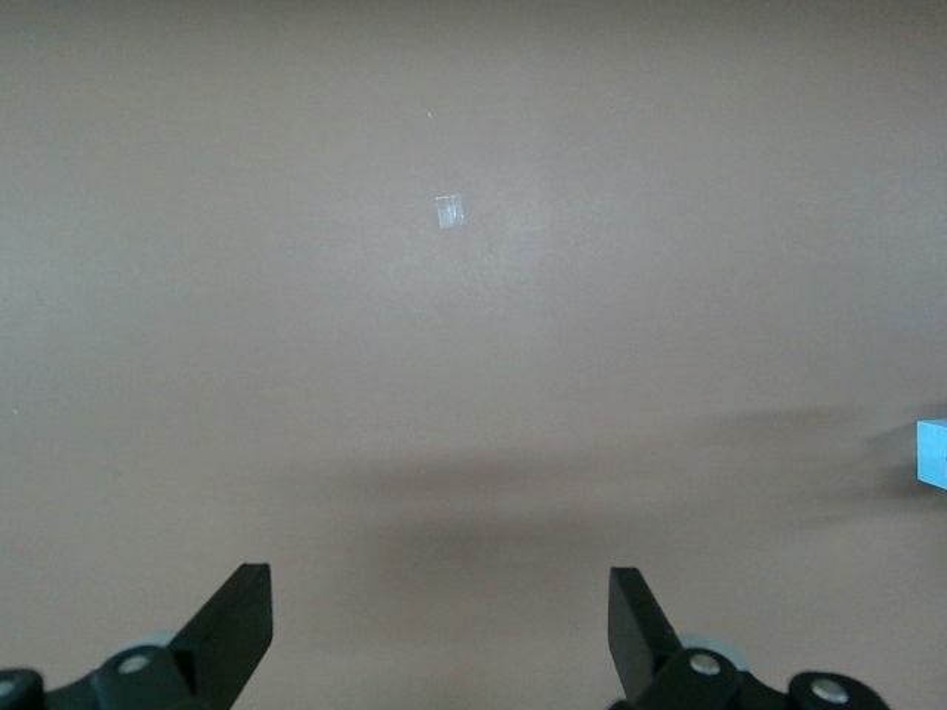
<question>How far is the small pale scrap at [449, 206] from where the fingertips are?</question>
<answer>43.2 centimeters</answer>
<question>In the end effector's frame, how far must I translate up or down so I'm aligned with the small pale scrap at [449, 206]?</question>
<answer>17.5 centimeters up</answer>
